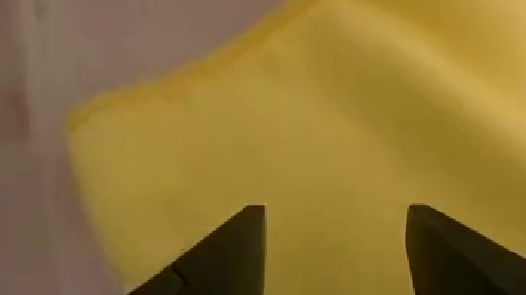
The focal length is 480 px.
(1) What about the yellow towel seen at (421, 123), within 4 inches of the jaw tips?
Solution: Yes.
